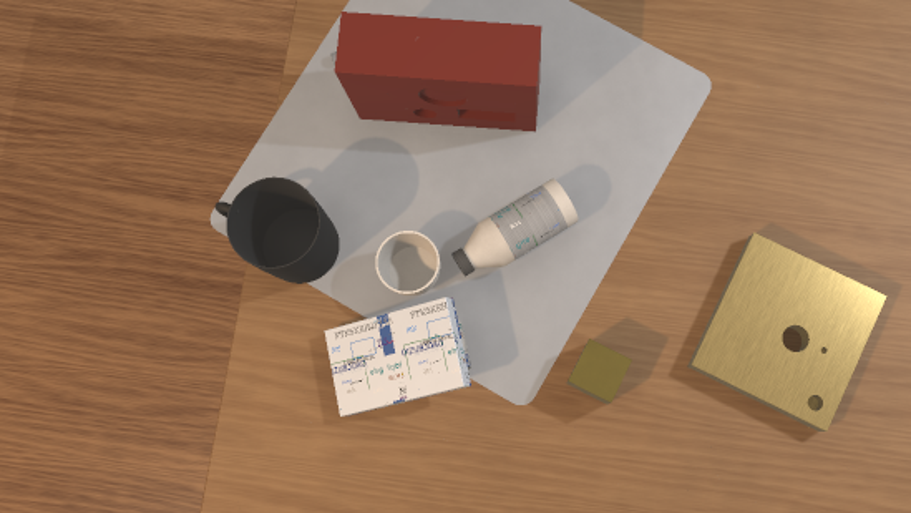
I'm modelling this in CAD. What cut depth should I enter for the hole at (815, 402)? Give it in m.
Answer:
0.017m
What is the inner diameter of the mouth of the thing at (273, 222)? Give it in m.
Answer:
0.093m
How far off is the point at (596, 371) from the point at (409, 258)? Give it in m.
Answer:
0.251m
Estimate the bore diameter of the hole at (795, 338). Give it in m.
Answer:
0.030m
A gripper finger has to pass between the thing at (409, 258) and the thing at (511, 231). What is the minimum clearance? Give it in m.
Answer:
0.014m
